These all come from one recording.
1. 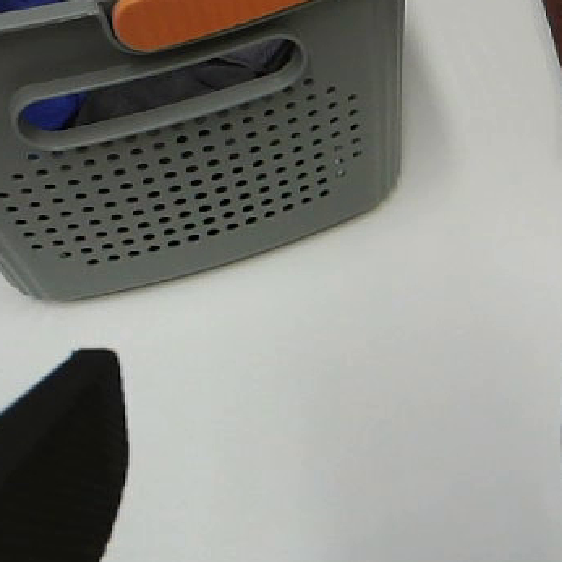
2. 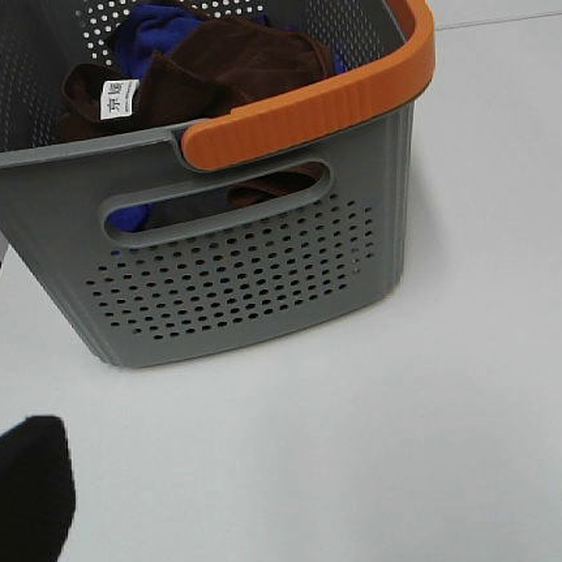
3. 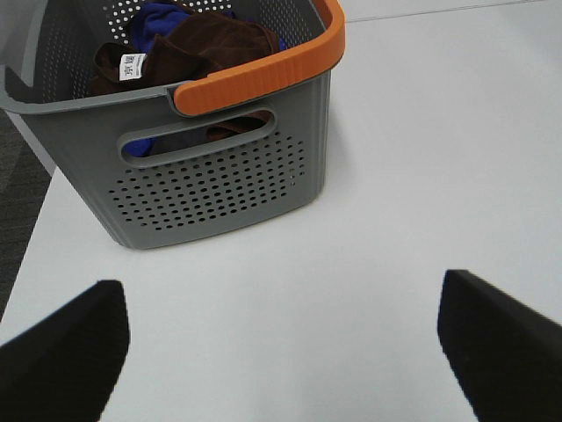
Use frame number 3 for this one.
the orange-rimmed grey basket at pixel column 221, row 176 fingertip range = 26.0 centimeters
